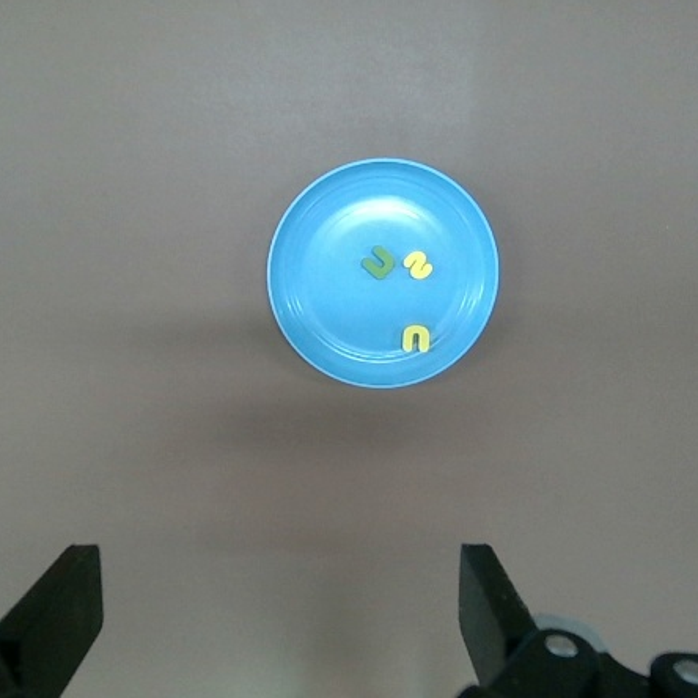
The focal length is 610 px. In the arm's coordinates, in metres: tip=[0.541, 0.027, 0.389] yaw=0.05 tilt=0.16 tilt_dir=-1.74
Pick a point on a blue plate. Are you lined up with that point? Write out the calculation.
Blue plate: at (384, 253)
Where the gripper would land: (323, 292)
Error right in the picture ≈ 0.054 m
Error up in the picture ≈ 0.033 m
Picture right, in the arm's axes = (cos(yaw), sin(yaw)) = (cos(0.05), sin(0.05)) = (0.999, 0.050)
Picture up, in the arm's axes = (-sin(yaw), cos(yaw)) = (-0.050, 0.999)
Move = error right × picture right + error up × picture up = 0.054 × (0.999, 0.050) + 0.033 × (-0.050, 0.999) = (0.052, 0.036) m
Target = tip + move = (0.541, 0.027) + (0.052, 0.036) = (0.593, 0.063) m
Length of the move = √(0.052² + 0.036²) = 0.063 m
Lined up (within 0.02 m)? 0.063 ≥ 0.02, so no
